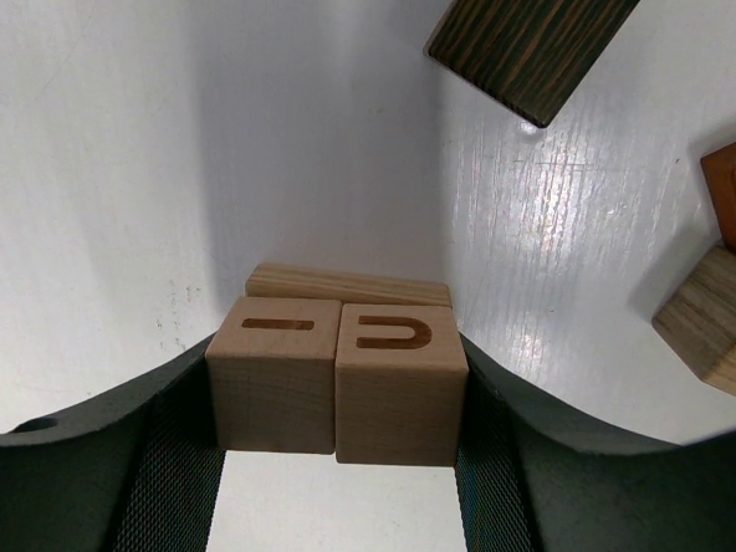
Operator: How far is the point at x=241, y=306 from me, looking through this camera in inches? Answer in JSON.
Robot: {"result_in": 5.2}
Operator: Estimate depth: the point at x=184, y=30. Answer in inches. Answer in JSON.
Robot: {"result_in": 4.8}
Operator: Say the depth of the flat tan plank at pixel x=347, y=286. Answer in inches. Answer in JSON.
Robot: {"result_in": 5.6}
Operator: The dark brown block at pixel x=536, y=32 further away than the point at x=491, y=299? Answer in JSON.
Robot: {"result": false}
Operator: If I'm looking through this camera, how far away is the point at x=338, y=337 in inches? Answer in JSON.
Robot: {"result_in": 4.7}
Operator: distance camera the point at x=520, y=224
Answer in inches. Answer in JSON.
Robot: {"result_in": 5.5}
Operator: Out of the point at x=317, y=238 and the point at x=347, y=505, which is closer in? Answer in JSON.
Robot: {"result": "point at x=317, y=238"}
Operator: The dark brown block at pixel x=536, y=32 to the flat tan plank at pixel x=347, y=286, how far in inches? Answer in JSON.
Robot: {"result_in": 3.1}
